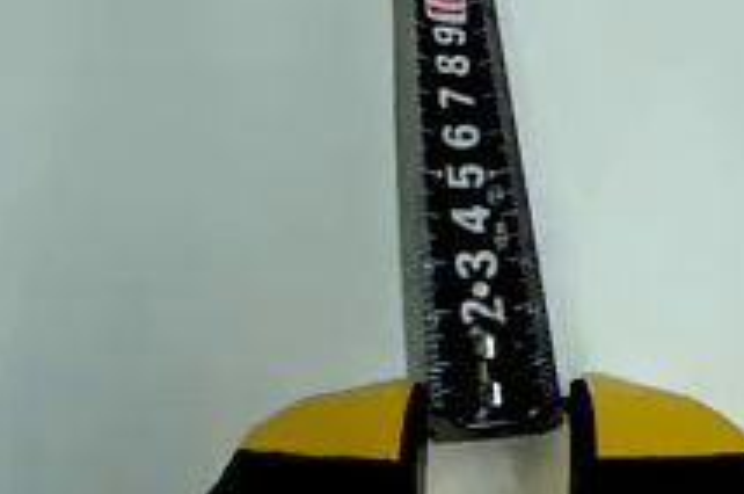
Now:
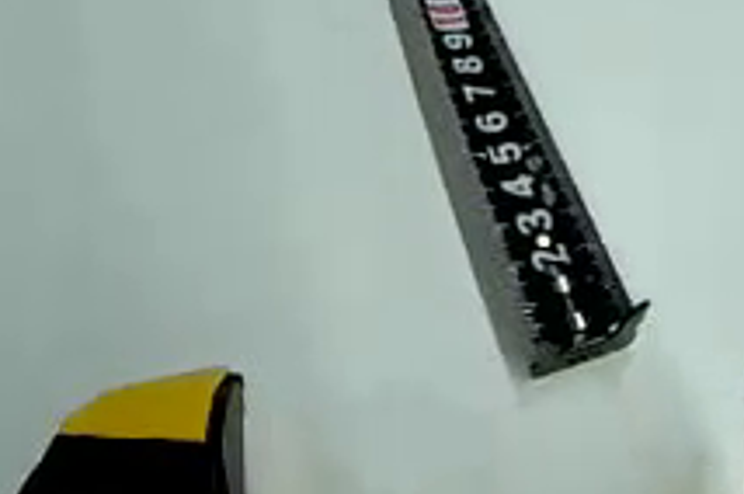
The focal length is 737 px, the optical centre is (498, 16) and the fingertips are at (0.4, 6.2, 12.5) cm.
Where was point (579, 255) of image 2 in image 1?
[516, 315]
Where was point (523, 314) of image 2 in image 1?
[432, 371]
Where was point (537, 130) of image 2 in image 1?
[509, 156]
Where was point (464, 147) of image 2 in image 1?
[420, 161]
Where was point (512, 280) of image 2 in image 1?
[431, 328]
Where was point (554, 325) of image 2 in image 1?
[462, 394]
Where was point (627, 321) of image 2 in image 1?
[551, 409]
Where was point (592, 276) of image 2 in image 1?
[523, 345]
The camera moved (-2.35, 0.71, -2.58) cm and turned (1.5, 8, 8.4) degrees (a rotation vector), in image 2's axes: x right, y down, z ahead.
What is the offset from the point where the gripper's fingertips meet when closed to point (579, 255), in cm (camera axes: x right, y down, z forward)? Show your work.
Same point in image 1: (516, 315)
Lens distortion: noticeable, but triangulation still works here
Without the rotation = (516, 315) rotated by (-1.5, -8, -8.4) degrees = (458, 340)
Disparity in x = 458 - 579 = -121 px
Pixels from centre = 458 - 498 = -40 px
Depth = (focal length * move right - pixels from centre * move ahead) / disparity = (737 * (-2.35) - (-40) * (-2.58)) / (-121) = (-1731.95 - 103.2) / (-121) = -1835.15 / (-121) = 15.2 cm
Right of the camera ~ 1.7 cm
Down from the camera ~ 5.1 cm
Offset = (right, down, depth) - fingertips = (1.7, 5.1, 15.2) - (0.4, 6.2, 12.5) = (1.3, -1.1, 2.7) cm
Is that point where the fingertips would close? no
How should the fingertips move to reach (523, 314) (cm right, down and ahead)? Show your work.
Same point in image 1: (432, 371)
Lens distortion: noticeable, but triangulation still works here
Without the rotation = (432, 371) rotated by (-1.5, -8, -8.4) degrees = (381, 415)
Disparity in x = 381 - 523 = -142 px
Pixels from centre = 381 - 498 = -117 px
Depth = (focal length * move right - pixels from centre * move ahead) / disparity = (737 * (-2.35) - (-117) * (-2.58)) / (-142) = (-1731.95 - 301.86) / (-142) = -2033.81 / (-142) = 14.3 cm
Right of the camera ~ 0.5 cm
Down from the camera ~ 6.1 cm
Offset = (right, down, depth) - fingertips = (0.5, 6.1, 14.3) - (0.4, 6.2, 12.5) = (0.1, -0.1, 1.8) cm
Is that point where the fingertips would close? no
